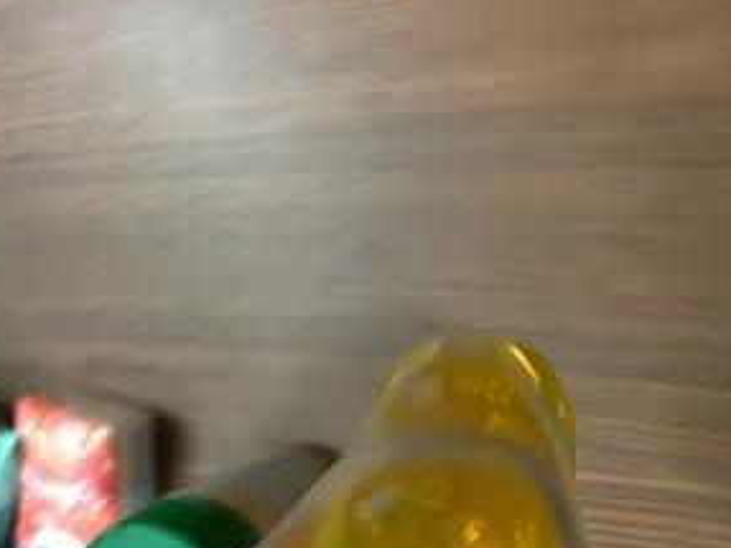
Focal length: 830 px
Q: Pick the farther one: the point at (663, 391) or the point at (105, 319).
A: That would be the point at (105, 319).
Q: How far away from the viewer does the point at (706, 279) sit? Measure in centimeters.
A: The depth is 23.8 cm.
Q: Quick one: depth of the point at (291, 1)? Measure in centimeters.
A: That's 29.1 cm.
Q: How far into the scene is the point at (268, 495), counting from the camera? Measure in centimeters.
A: Its depth is about 26.1 cm.
